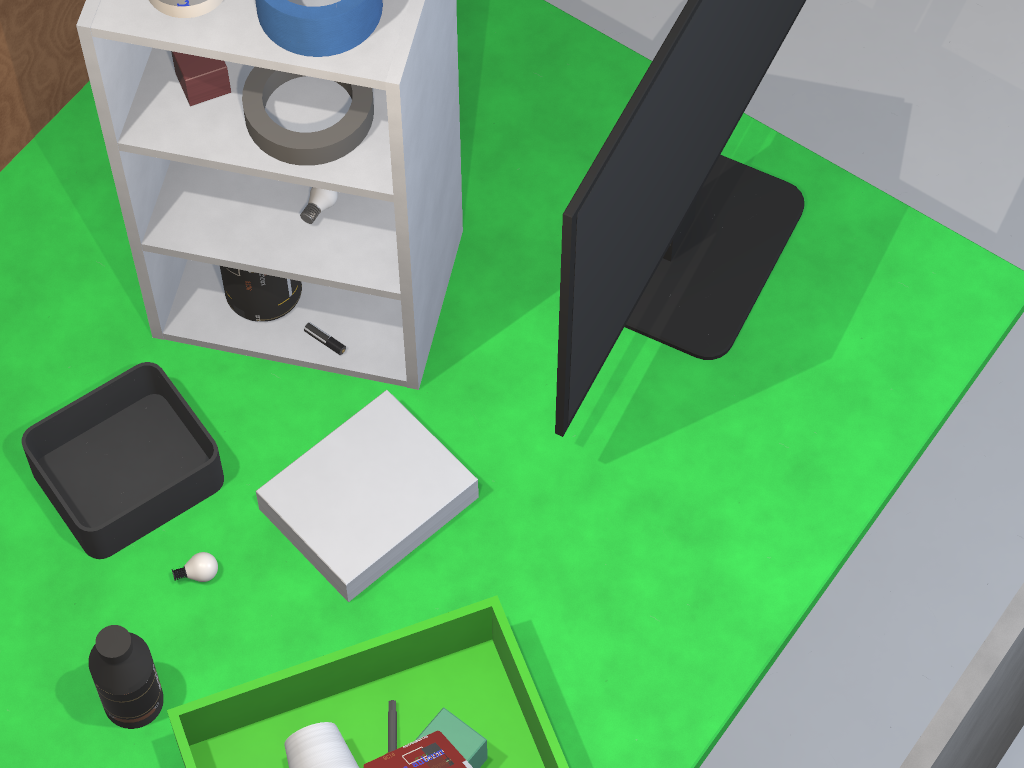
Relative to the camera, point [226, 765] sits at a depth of 7.1 feet.
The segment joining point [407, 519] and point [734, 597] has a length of 1.0 feet.
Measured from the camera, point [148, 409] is 7.7 feet away.
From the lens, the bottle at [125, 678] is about 6.9 feet away.
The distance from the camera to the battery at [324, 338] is 7.7 feet.
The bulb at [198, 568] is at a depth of 7.3 feet.
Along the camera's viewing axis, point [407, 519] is 7.4 feet out.
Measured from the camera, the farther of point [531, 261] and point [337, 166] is point [531, 261].
